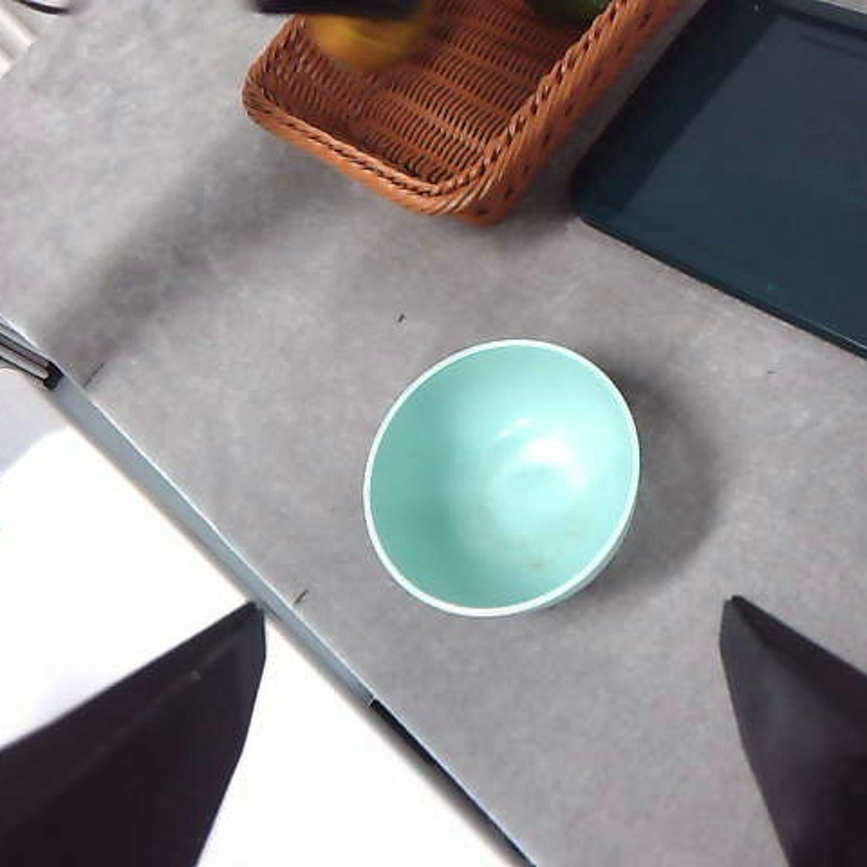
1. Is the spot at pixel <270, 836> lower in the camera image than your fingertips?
Yes.
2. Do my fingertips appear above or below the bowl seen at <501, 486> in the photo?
Below.
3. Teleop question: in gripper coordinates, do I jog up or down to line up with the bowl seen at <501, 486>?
Down.
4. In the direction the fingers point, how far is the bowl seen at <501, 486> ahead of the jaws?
24.5 centimeters.
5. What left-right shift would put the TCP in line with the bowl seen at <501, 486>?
Right 0.3 centimeters.
